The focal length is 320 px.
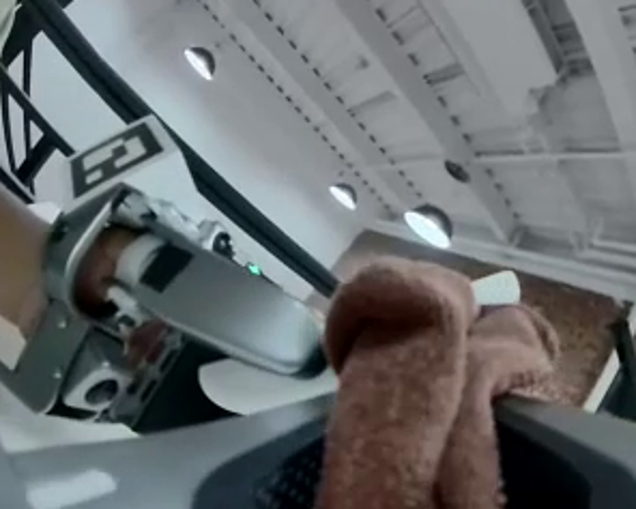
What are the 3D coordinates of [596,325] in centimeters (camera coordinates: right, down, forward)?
(241.7, 69.8, 216.4)

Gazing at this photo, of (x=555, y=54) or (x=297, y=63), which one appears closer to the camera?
(x=555, y=54)

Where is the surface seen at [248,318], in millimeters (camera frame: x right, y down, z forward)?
(-25, 23, 119)

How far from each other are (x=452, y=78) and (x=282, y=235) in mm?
2485

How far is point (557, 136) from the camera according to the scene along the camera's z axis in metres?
1.96

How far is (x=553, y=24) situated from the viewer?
1364 millimetres

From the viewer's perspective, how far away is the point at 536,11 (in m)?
1.31

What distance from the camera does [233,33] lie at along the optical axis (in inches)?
201.33

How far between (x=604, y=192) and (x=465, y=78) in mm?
1621

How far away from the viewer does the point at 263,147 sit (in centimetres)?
596.0

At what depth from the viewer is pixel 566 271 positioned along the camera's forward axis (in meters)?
2.68

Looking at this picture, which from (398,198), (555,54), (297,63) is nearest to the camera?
(555,54)

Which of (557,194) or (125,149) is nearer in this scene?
(125,149)

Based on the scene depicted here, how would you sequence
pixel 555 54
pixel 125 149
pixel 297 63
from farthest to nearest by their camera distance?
pixel 297 63 > pixel 555 54 > pixel 125 149

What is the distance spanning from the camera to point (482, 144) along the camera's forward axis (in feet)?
9.73

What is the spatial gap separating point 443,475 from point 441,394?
22mm

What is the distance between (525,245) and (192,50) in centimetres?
539.1

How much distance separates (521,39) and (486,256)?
2913 mm

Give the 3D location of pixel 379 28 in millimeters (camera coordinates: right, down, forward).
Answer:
(445, -2068, 2578)

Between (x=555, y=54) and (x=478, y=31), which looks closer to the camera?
(x=555, y=54)

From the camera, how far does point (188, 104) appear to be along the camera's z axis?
5.40 meters

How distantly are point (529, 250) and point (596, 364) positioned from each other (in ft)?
5.59

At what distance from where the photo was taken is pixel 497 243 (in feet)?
12.32
